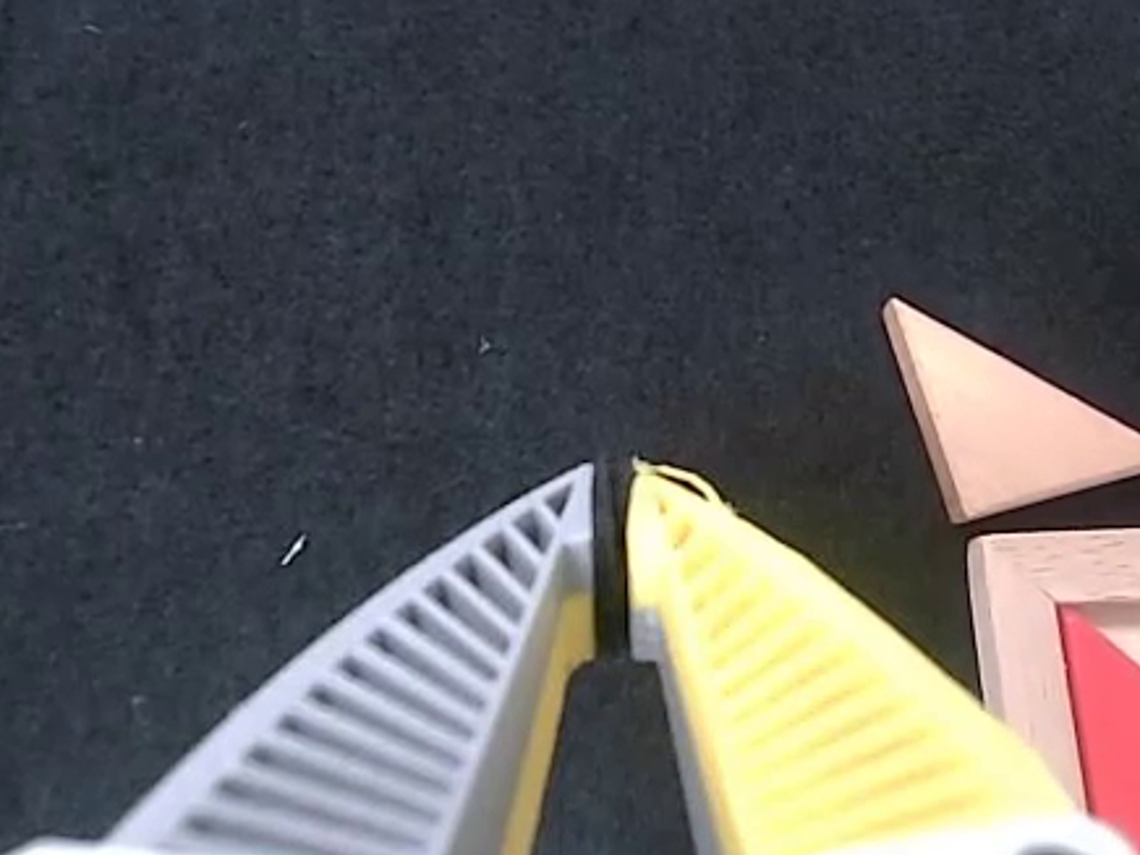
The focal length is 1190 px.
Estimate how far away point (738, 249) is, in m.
0.19
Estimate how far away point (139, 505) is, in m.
0.17
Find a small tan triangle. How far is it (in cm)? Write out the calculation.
Location: (1015, 440)
Edges: (958, 518), (1036, 376)
Size in pixels = √((1036 - 958)² + (518 - 376)²) = 162 px
True size ≈ 2.4 cm
Distance = focal length · true size / size in pixels = 1190 · 2.4 / 162 = 17.6 cm
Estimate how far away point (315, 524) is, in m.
0.17
